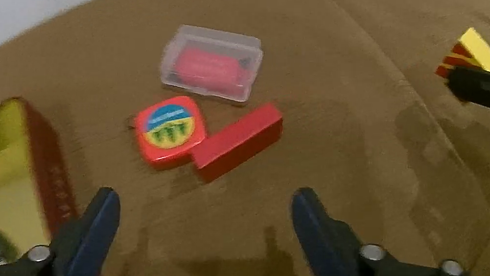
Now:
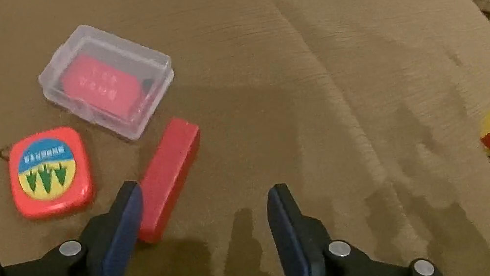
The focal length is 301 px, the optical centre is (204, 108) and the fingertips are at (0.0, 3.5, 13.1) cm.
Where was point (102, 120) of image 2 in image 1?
[211, 92]
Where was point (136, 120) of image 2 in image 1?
[240, 89]
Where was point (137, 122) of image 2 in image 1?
[240, 90]
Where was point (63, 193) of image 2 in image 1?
[185, 141]
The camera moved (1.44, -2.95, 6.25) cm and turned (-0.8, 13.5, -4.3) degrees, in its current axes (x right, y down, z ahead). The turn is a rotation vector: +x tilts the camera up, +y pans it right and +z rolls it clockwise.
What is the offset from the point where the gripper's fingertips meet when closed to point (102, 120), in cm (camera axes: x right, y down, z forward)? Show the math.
In image 1: (211, 92)
Lens distortion: too large to triangulate
Depth by eye ≈ 18.5 cm
Right of the camera ≈ -6.6 cm
Down from the camera ≈ 0.8 cm
Offset = (right, down, depth) − fingertips = (-6.6, 0.8, 18.5) − (0.0, 3.5, 13.1) = (-6.6, -2.7, 5.4) cm
Between the fingers? no
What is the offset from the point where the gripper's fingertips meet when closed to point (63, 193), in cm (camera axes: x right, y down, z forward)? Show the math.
In image 1: (185, 141)
Lens distortion: too large to triangulate
Depth by eye ≈ 14.6 cm
Right of the camera ≈ -7.7 cm
Down from the camera ≈ 4.6 cm
Offset = (right, down, depth) − fingertips = (-7.7, 4.6, 14.6) − (0.0, 3.5, 13.1) = (-7.7, 1.1, 1.5) cm
Between the fingers? no
